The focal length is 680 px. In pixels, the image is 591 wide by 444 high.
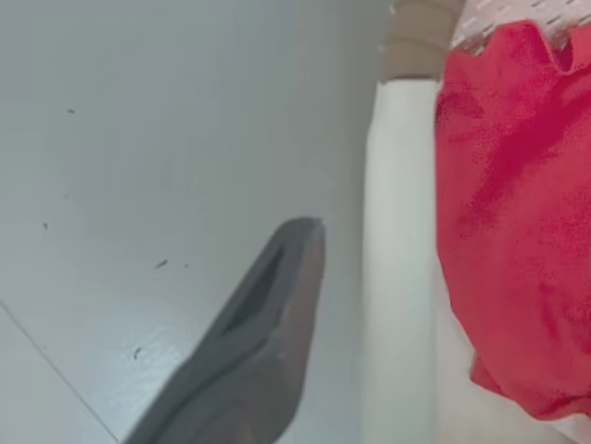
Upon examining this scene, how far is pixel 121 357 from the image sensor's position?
10.13 inches

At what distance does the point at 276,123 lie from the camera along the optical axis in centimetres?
24.9

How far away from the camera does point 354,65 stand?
246 millimetres

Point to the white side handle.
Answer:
(398, 211)

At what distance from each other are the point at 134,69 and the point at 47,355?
0.330 feet

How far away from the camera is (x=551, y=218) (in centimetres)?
21.9

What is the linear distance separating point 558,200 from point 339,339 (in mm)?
89

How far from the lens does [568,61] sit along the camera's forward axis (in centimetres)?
21.0

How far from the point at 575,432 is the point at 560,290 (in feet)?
0.162

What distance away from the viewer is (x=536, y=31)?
0.208 meters

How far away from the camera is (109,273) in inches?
10.07

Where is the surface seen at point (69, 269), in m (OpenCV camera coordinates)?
(-0.074, 0.015, 0.256)

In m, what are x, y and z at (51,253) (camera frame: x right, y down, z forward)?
(-0.080, 0.009, 0.255)

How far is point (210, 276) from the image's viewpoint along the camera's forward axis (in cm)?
25.4

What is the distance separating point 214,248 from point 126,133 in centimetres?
5.0
